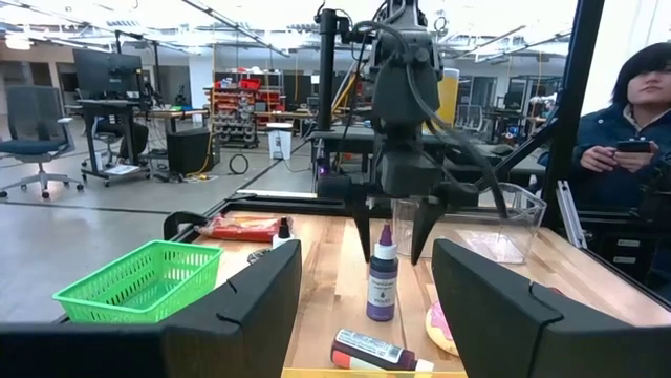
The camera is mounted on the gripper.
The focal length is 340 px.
The upright purple-capped bottle is how far from the camera?
=> Approximately 15.7 inches.
Would the gripper have to move left or right to meet the upright purple-capped bottle?
=> Right.
Please tell me how far I should go up or down in the gripper's own frame to center on the upright purple-capped bottle.
=> Down by 6.9 inches.
